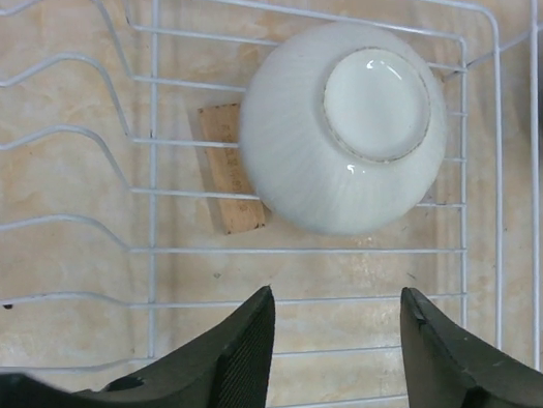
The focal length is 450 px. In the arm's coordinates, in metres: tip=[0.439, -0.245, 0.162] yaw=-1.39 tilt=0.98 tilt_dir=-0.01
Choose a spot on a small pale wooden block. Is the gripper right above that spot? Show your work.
Small pale wooden block: at (228, 185)
Going straight down, the gripper lands at: (276, 290)
Offset right in the image ≈ -0.032 m
Offset up in the image ≈ 0.061 m
Image right, in the arm's axes = (cos(yaw), sin(yaw)) = (cos(-1.39), sin(-1.39)) = (0.180, -0.984)
Image up, in the arm's axes = (-sin(yaw), cos(yaw)) = (0.984, 0.180)
Move = offset right × image right + offset up × image up = -0.032 × (0.180, -0.984) + 0.061 × (0.984, 0.180) = (0.054, 0.042) m
Goal = tip + move = (0.439, -0.245) + (0.054, 0.042) = (0.493, -0.203) m
Length of the move = √(0.054² + 0.042²) = 0.068 m
Lined up (within 0.02 m)? 0.068 ≥ 0.02, so no
